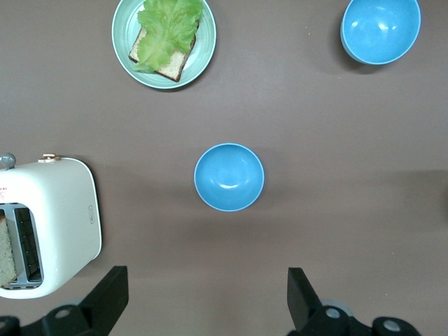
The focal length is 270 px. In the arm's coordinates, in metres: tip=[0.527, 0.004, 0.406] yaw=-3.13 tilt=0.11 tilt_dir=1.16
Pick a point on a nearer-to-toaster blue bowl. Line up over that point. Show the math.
Nearer-to-toaster blue bowl: pixel (229, 178)
Going straight down, the gripper lands at: (229, 165)
Error right in the picture ≈ 0.000 m
Error up in the picture ≈ -0.027 m
Picture right, in the arm's axes = (cos(yaw), sin(yaw)) = (cos(-3.13), sin(-3.13)) = (-1.000, -0.012)
Picture up, in the arm's axes = (-sin(yaw), cos(yaw)) = (0.012, -1.000)
Move = error right × picture right + error up × picture up = 0.000 × (-1.000, -0.012) + (-0.027) × (0.012, -1.000) = (0.000, 0.027) m
New position = tip + move = (0.527, 0.004) + (0.000, 0.027) = (0.527, 0.031) m
Length of the move = √(0.000² + 0.027²) = 0.027 m
Lined up before the move (within 0.02 m)? 0.027 ≥ 0.02, so no
